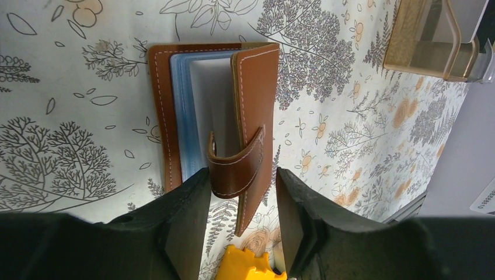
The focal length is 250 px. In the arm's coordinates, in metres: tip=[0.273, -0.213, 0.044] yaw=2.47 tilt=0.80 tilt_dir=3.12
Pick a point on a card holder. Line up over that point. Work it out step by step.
Card holder: pixel (239, 171)
Going straight down, the gripper lands at: (245, 174)
Offset right in the image ≈ -0.020 m
Offset up in the image ≈ 0.019 m
Image right, in the arm's axes = (cos(yaw), sin(yaw)) = (cos(2.47), sin(2.47)) = (-0.783, 0.622)
Image up, in the arm's axes = (-sin(yaw), cos(yaw)) = (-0.622, -0.783)
Move = offset right · image right + offset up · image up = -0.020 · (-0.783, 0.622) + 0.019 · (-0.622, -0.783) = (0.004, -0.027) m
Target = tip + move = (0.273, -0.213) + (0.004, -0.027) = (0.277, -0.240) m
Length of the move = √(0.004² + (-0.027)²) = 0.027 m
Already lined up (within 0.02 m)? 0.027 ≥ 0.02, so no
